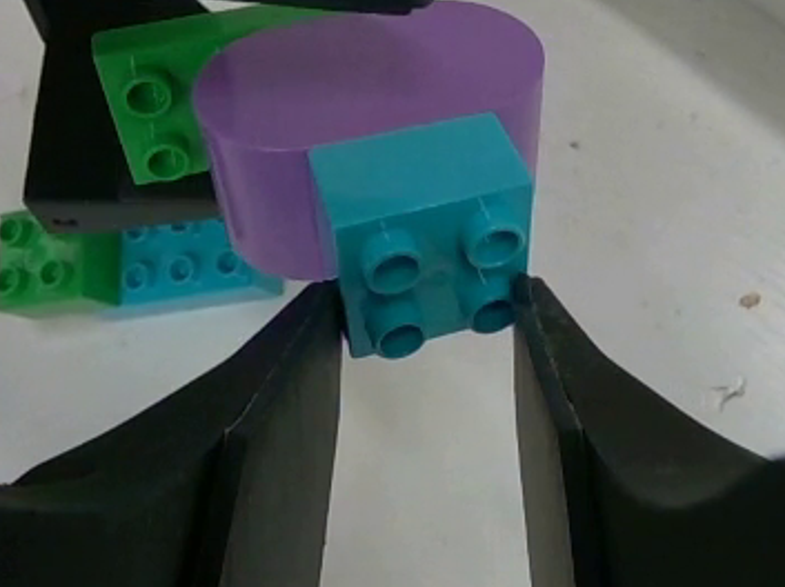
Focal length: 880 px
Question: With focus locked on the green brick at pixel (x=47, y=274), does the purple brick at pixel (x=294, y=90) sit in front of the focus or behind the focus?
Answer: in front of the focus

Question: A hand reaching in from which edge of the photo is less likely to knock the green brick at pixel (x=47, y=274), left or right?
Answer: right

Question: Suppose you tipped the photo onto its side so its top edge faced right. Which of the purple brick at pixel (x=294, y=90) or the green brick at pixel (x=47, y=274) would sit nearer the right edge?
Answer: the purple brick

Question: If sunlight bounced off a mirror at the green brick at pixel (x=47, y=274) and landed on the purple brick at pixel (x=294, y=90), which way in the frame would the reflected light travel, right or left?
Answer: right

